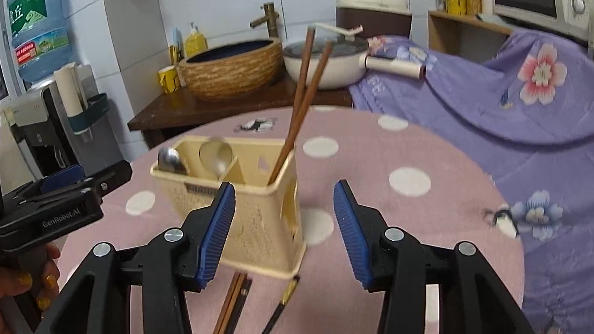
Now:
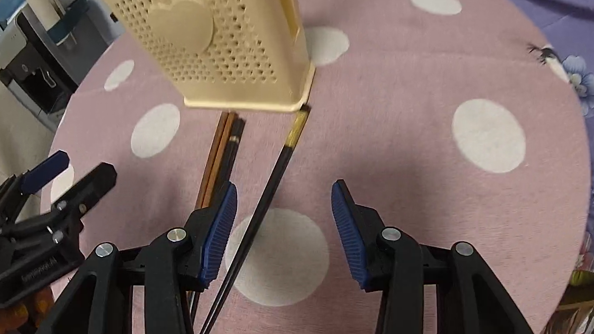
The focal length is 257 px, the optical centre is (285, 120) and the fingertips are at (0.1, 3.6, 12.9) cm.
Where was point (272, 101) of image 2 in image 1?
[272, 269]
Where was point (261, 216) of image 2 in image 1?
out of view
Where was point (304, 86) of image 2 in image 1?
[296, 261]
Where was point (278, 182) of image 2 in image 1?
[274, 324]
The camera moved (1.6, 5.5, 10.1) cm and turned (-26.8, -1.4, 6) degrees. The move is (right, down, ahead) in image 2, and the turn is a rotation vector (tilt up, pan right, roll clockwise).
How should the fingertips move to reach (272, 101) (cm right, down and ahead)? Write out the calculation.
Match in image 1: (272, 269)
Lens distortion: too large to triangulate
Estimated depth ~ 21.6 cm
Right of the camera = (x - centre x) * depth / focal length = (272 - 285) * 21.6 / 257 = -1.1 cm
Down from the camera = (y - centre y) * depth / focal length = (101 - 120) * 21.6 / 257 = -1.6 cm
Offset = (right, down, depth) - fingertips = (-1.1, -1.6, 21.6) - (0.1, 3.6, 12.9) = (-1.2, -5.2, 8.7) cm
If I closed now, would that point be between the fingertips? no
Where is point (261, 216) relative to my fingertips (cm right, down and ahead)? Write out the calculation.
Match in image 1: out of view, so can't triangulate
Estimated depth ~ 16.7 cm
Right of the camera ~ -1.6 cm
Down from the camera ~ 6.6 cm
Offset = (right, down, depth) - fingertips = (-1.6, 6.6, 16.7) - (0.1, 3.6, 12.9) = (-1.7, 3.0, 3.8) cm
If I closed now, would that point be between the fingertips? no
